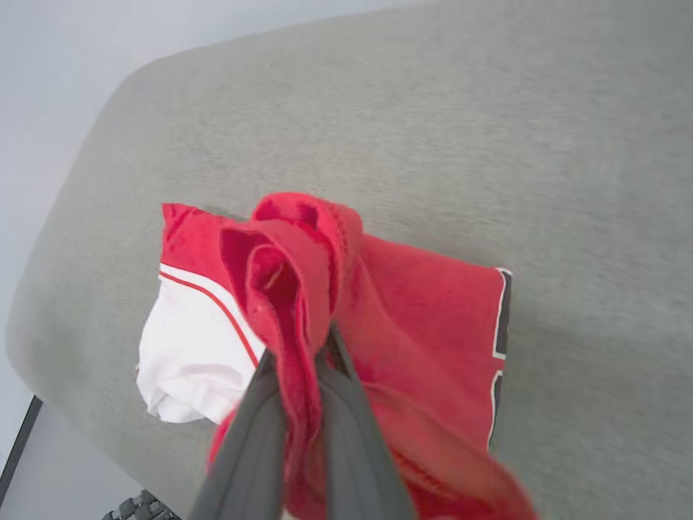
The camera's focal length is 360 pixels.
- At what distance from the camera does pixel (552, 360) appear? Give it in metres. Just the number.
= 0.196
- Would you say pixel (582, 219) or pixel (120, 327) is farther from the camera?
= pixel (120, 327)
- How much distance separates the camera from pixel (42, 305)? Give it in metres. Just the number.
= 0.392
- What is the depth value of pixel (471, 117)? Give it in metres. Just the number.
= 0.260
